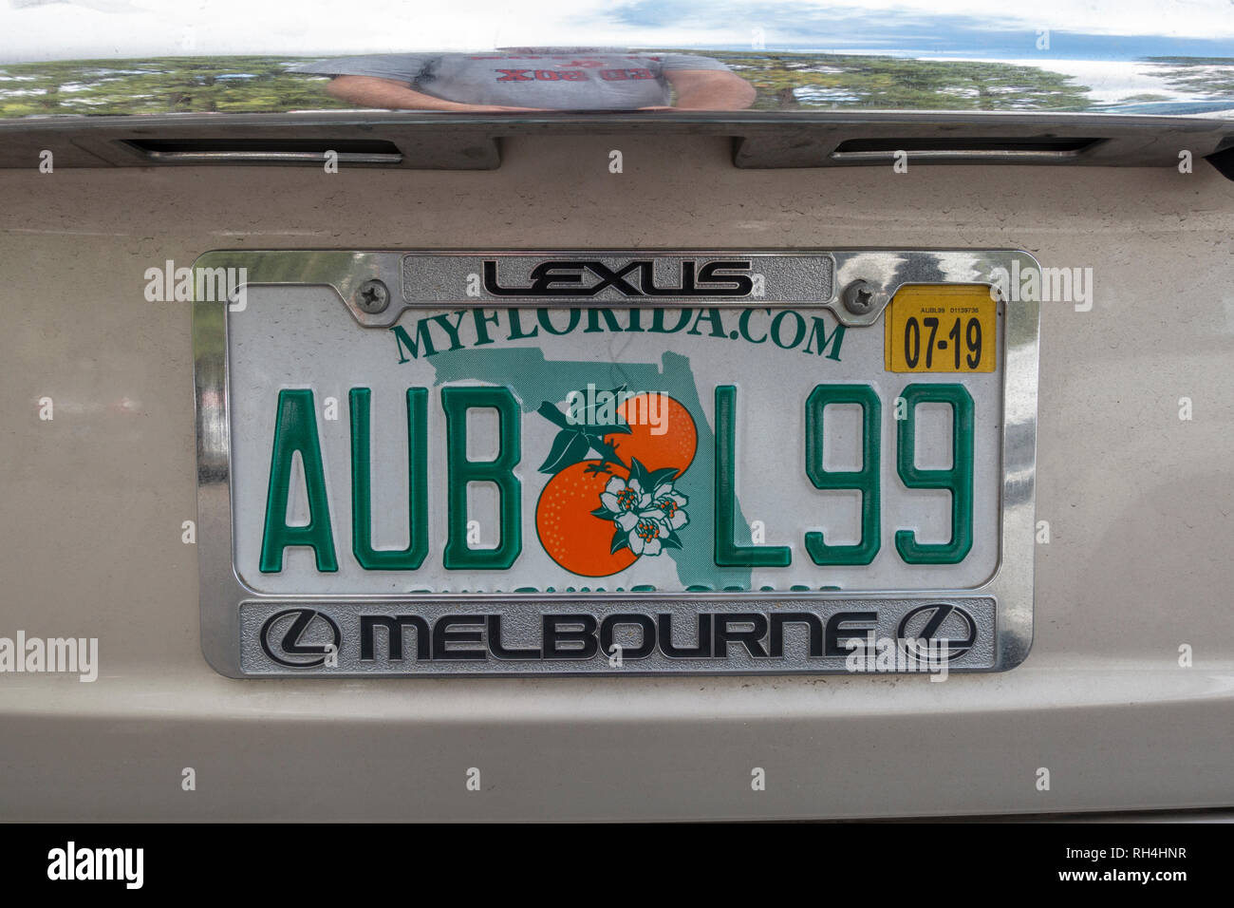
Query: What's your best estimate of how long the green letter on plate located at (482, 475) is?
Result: Around 6.8 cm.
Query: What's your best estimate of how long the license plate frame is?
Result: Around 31.5 cm.
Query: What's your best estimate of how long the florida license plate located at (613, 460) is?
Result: Around 31.2 cm.
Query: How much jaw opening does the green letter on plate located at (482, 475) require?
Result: Around 2.6 cm.
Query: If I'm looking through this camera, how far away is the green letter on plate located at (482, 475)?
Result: Around 57.0 cm.
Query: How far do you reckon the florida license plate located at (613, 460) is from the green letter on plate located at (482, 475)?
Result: Around 4.9 cm.
